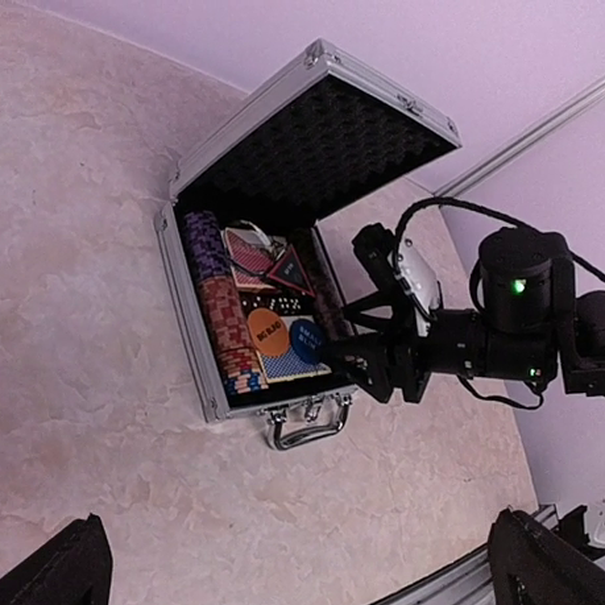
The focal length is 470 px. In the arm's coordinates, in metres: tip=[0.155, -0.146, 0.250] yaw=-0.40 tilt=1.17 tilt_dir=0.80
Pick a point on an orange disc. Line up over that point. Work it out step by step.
Orange disc: at (269, 332)
Spot straight below the gripper: (56, 555)
Offset right in the image ≈ 0.153 m
Offset up in the image ≈ 0.215 m
Image right, in the arm's axes = (cos(yaw), sin(yaw)) = (cos(-0.40), sin(-0.40)) = (0.921, -0.389)
Image up, in the arm's axes = (-sin(yaw), cos(yaw)) = (0.389, 0.921)
Move = offset right × image right + offset up × image up = 0.153 × (0.921, -0.389) + 0.215 × (0.389, 0.921) = (0.225, 0.138) m
Goal = tip + move = (0.155, -0.146) + (0.225, 0.138) = (0.380, -0.008) m
Length of the move = √(0.225² + 0.138²) = 0.264 m
Already lined up (within 0.02 m)? 0.264 ≥ 0.02, so no
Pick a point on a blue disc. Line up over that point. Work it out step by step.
Blue disc: at (307, 336)
Spot straight below the gripper: (56, 555)
Offset right in the image ≈ 0.200 m
Offset up in the image ≈ 0.227 m
Image right, in the arm's axes = (cos(yaw), sin(yaw)) = (cos(-0.40), sin(-0.40)) = (0.921, -0.389)
Image up, in the arm's axes = (-sin(yaw), cos(yaw)) = (0.389, 0.921)
Move = offset right × image right + offset up × image up = 0.200 × (0.921, -0.389) + 0.227 × (0.389, 0.921) = (0.273, 0.131) m
Goal = tip + move = (0.155, -0.146) + (0.273, 0.131) = (0.428, -0.015) m
Length of the move = √(0.273² + 0.131²) = 0.303 m
Already lined up (within 0.02 m)? 0.303 ≥ 0.02, so no
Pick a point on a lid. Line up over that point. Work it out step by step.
Lid: at (327, 132)
Spot straight below the gripper: (56, 555)
Offset right in the image ≈ 0.101 m
Offset up in the image ≈ 0.320 m
Image right, in the arm's axes = (cos(yaw), sin(yaw)) = (cos(-0.40), sin(-0.40)) = (0.921, -0.389)
Image up, in the arm's axes = (-sin(yaw), cos(yaw)) = (0.389, 0.921)
Move = offset right × image right + offset up × image up = 0.101 × (0.921, -0.389) + 0.320 × (0.389, 0.921) = (0.218, 0.255) m
Goal = tip + move = (0.155, -0.146) + (0.218, 0.255) = (0.373, 0.109) m
Length of the move = √(0.218² + 0.255²) = 0.335 m
Already lined up (within 0.02 m)? 0.335 ≥ 0.02, so no
